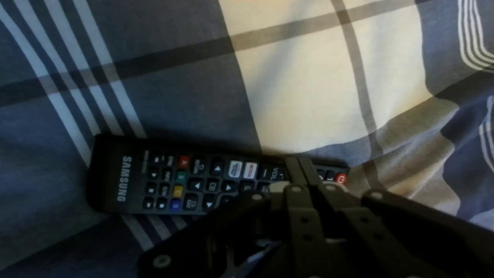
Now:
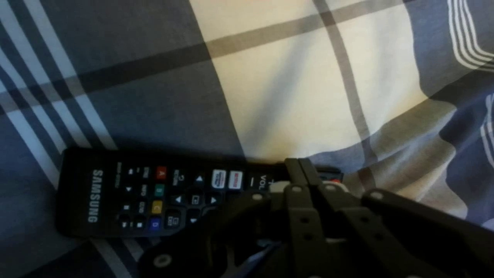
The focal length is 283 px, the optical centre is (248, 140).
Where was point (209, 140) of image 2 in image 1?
[228, 128]
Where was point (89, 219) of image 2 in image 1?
[118, 198]
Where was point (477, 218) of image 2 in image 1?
[469, 210]
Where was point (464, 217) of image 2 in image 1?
[456, 209]
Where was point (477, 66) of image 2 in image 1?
[482, 67]
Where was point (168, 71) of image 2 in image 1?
[195, 62]
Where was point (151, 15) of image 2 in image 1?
[181, 8]
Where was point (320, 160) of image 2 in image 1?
[329, 152]
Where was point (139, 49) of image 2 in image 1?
[170, 40]
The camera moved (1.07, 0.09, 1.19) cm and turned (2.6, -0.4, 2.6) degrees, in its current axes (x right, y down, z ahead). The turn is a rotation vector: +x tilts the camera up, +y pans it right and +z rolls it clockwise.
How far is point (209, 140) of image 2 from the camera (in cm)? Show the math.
Same point in image 1: (228, 128)
Lens distortion: small
With the camera's turn undone = (228, 128) rotated by (-2.6, 0.4, -2.6) degrees = (230, 142)
Parallax in x = 230 - 209 = 21 px
Pixels from centre = 230 - 248 = -18 px
Depth = (focal length · move right - pixels from centre · move ahead) / parallax = (283 · 1.07 - (-18) · 1.19) / 21 = (302.81 - (-21.42)) / 21 = 324.23 / 21 = 15.4 cm
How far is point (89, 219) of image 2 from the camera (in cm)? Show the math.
Same point in image 1: (118, 198)
Lens distortion: small
With the camera's turn undone = (118, 198) rotated by (-2.6, 0.4, -2.6) degrees = (122, 217)
Parallax in x = 122 - 89 = 33 px
Pixels from centre = 122 - 248 = -126 px
Depth = (focal length · move right - pixels from centre · move ahead) / parallax = (283 · 1.07 - (-126) · 1.19) / 33 = (302.81 - (-149.94)) / 33 = 452.75 / 33 = 13.7 cm
